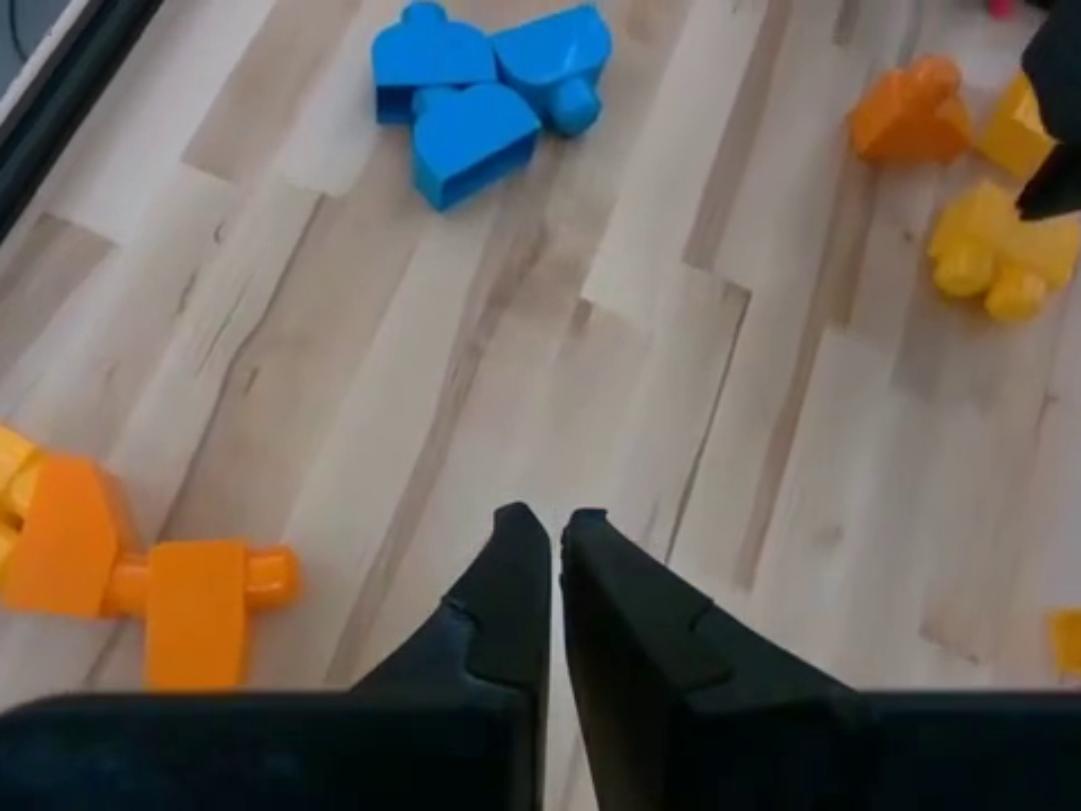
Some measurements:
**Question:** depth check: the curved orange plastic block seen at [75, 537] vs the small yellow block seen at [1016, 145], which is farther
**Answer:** small yellow block

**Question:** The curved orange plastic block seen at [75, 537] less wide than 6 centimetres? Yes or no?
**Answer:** yes

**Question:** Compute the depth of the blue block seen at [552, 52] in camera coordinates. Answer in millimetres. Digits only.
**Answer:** 383

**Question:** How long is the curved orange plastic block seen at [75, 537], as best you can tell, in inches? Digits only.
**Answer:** 2.3

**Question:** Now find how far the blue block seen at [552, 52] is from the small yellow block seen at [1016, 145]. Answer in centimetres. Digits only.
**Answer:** 28.0

